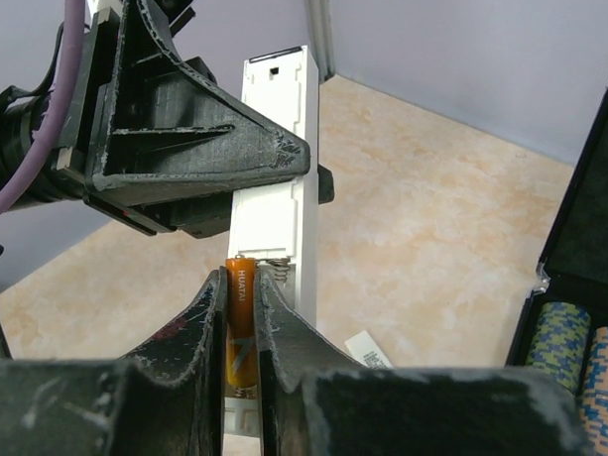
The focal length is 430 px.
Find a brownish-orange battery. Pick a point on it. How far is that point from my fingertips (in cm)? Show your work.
Where the fingertips would meet: at (242, 280), depth ≈ 14.9 cm
Brownish-orange battery: at (240, 361), depth ≈ 13.5 cm
Forward = object depth − fingertip depth = 13.5 − 14.9 = -1.4 cm
Right of the fingertips ≈ 0.0 cm
Down from the fingertips ≈ 2.4 cm
Distance = √(forward² + right² + down²) = √((-1.4)² + 0.0² + 2.4²) = 2.8 cm
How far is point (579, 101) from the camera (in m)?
0.523
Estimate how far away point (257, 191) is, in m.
0.161
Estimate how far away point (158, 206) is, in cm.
19.8
